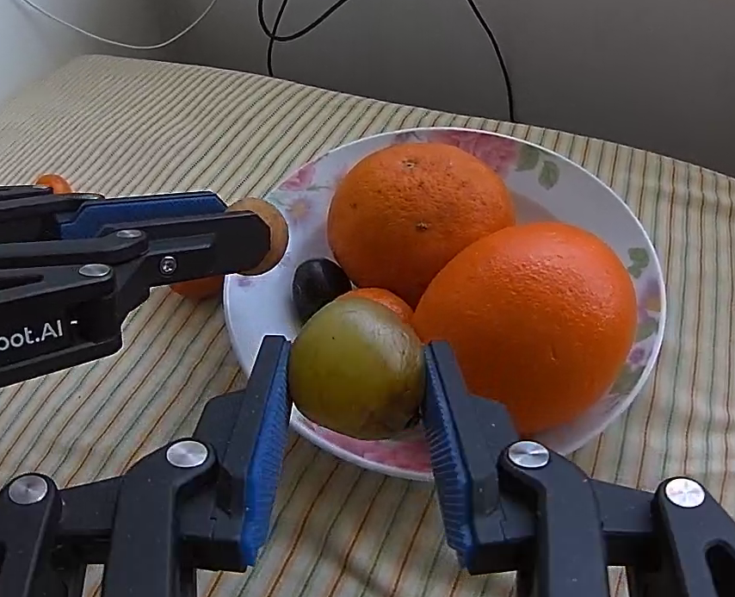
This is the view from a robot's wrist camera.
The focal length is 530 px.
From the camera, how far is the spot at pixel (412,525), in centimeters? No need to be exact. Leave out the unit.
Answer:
17
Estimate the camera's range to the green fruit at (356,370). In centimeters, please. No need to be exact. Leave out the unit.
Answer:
11
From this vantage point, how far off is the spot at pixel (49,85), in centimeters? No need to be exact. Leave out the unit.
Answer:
41
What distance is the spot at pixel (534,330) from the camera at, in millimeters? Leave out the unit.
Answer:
141
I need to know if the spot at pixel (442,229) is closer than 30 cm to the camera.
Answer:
Yes.
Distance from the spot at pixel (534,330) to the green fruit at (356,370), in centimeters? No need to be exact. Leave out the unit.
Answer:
6
